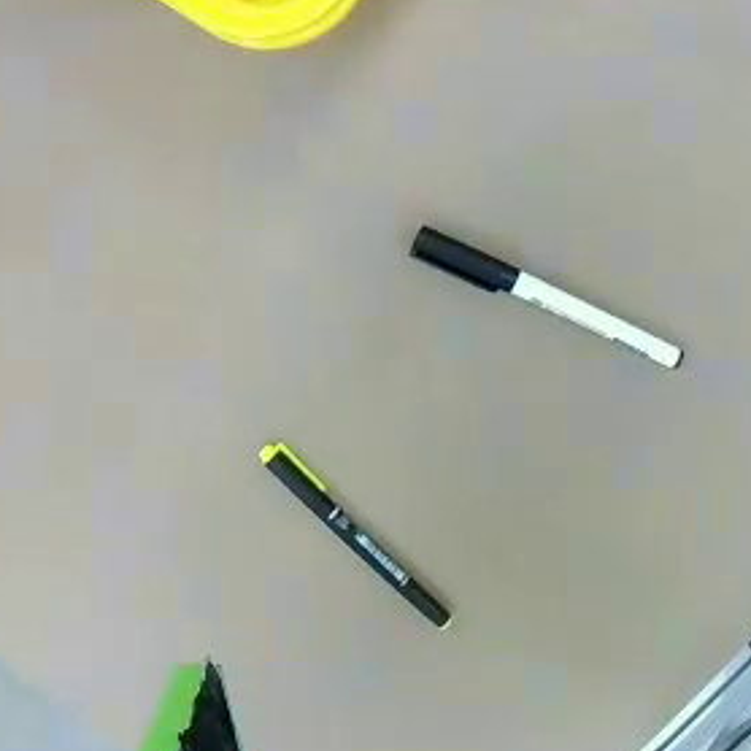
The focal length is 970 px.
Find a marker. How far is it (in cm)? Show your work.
Pixel: (433, 249)
Endpoints: (417, 240), (678, 359)
Size in pixels = sqrt((678 - 417)^2 + (359 - 240)^2) = 287 px
True size: about 13.5 cm
Depth = focal length * true size / size in pixels = 970 * 13.5 / 287 = 45.6 cm
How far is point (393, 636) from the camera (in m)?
0.521
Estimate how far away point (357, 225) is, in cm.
45.4
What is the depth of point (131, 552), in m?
0.518
